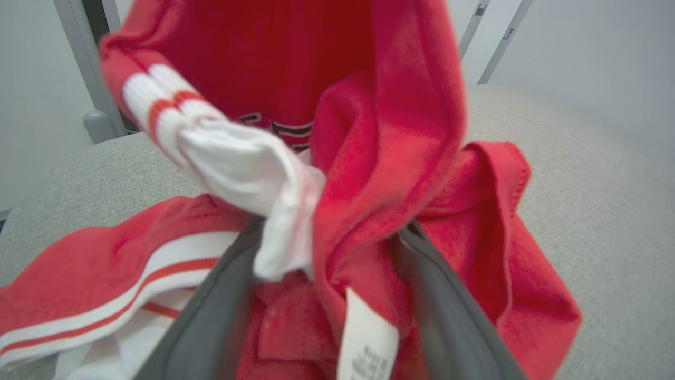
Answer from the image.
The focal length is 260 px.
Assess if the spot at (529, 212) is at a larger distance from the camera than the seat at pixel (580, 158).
no
